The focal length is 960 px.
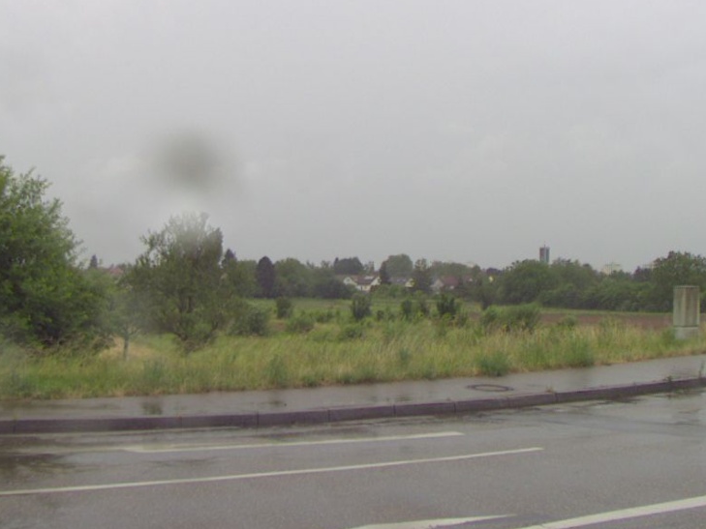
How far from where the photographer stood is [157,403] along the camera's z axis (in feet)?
44.0

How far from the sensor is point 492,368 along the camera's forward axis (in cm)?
1674

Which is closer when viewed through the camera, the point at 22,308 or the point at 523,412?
the point at 523,412

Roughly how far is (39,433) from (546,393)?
7512 mm

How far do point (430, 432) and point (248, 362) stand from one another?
539 cm

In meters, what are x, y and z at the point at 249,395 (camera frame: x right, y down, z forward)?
(-1.48, 1.78, 13.53)

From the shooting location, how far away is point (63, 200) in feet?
74.1

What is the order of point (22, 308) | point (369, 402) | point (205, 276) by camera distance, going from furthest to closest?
point (205, 276) > point (22, 308) > point (369, 402)

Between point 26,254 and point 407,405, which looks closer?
point 407,405

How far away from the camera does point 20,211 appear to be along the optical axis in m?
22.4

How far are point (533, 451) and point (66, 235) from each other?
18.4 meters

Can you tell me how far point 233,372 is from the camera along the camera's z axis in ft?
48.6

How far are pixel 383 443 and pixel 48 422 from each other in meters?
4.02

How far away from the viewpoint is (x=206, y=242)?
156ft

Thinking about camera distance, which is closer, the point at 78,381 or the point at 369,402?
the point at 78,381

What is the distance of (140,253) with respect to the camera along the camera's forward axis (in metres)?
48.1

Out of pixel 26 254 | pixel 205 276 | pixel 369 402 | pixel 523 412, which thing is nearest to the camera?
pixel 523 412

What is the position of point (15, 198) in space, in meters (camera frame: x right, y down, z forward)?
(-8.14, -1.52, 22.33)

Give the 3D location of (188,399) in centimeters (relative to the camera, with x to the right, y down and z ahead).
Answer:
(-228, 179, 1301)

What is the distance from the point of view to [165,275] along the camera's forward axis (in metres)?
47.3

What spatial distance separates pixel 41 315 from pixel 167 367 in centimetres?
669

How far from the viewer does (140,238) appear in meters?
48.1

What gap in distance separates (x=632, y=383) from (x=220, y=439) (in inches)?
321
